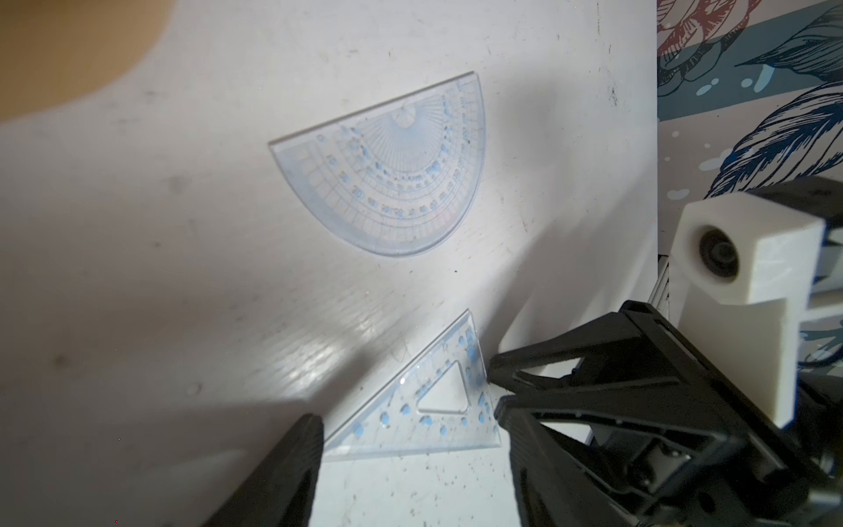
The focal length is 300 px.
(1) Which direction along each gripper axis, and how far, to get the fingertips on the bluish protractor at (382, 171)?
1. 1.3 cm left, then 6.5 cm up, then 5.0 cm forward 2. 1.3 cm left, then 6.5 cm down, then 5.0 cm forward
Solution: 1.
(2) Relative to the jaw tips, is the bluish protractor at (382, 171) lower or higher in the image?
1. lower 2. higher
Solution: 2.
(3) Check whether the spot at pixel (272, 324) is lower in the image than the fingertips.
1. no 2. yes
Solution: 1.
